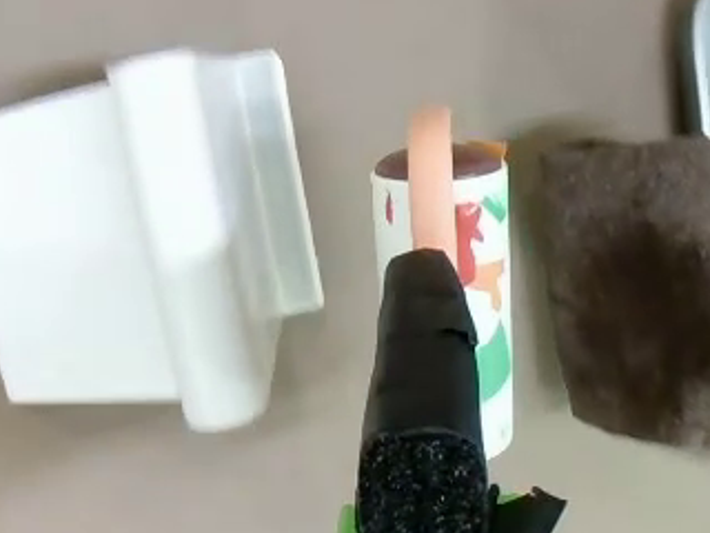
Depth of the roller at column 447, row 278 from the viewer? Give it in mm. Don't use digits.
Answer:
One hundred seventy-nine millimetres.
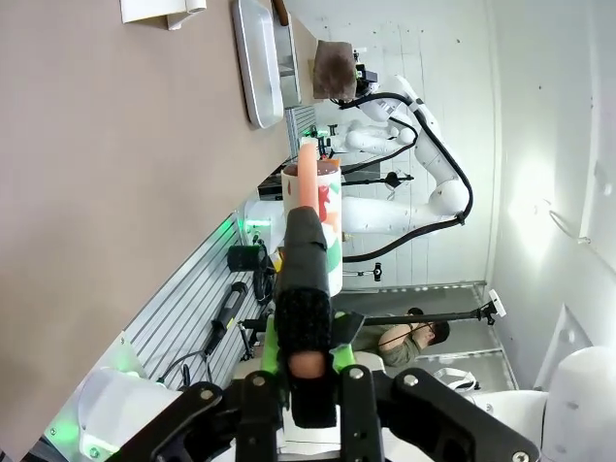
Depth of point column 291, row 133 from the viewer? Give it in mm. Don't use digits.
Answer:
Two thousand one hundred seventeen millimetres.
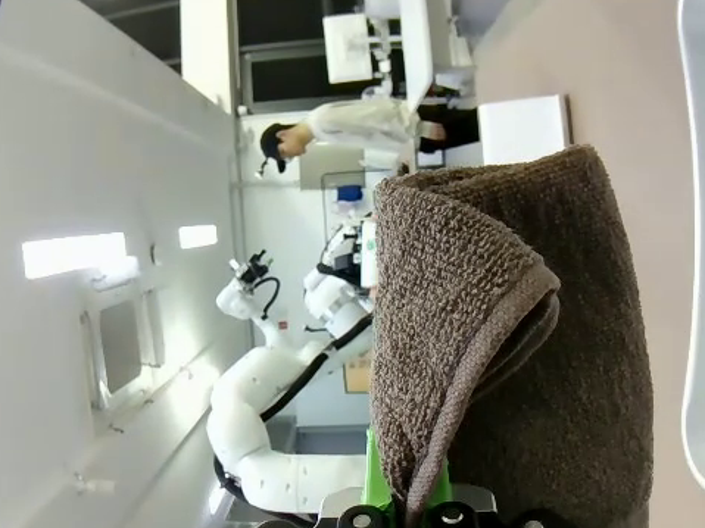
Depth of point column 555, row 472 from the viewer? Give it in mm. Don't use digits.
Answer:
One hundred thirty-seven millimetres.
